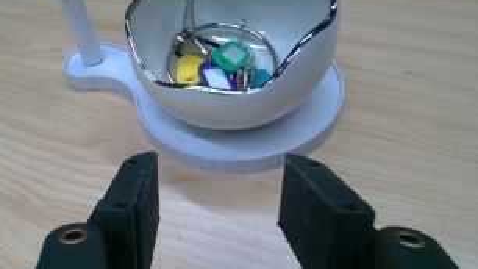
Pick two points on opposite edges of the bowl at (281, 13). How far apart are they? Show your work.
True size ≈ 12.0 cm
Opposite edges: (130, 55), (331, 55)
Size in pixels = 331 − 130 = 201 px
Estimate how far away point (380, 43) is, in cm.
31.3
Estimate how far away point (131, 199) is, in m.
0.079
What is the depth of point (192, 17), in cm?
26.8
